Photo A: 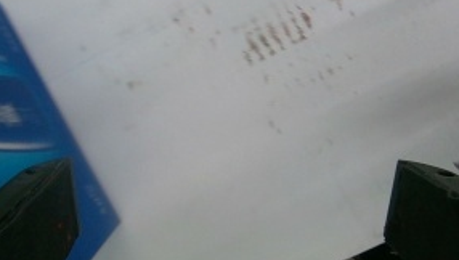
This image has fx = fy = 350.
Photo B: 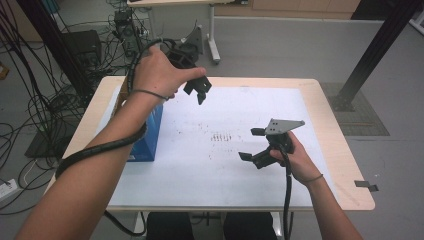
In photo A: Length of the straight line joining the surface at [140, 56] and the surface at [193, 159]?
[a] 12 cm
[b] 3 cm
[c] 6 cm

a

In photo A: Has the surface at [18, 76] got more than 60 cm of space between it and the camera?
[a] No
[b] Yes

a

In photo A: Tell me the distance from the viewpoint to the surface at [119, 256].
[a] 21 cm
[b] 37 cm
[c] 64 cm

b

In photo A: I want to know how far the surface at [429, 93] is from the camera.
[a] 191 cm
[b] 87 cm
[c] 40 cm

c

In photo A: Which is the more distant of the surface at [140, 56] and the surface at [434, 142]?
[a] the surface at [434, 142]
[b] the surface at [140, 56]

a

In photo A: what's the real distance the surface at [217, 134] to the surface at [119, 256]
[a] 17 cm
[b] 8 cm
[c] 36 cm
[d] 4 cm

a

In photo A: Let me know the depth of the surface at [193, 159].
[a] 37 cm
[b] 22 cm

a

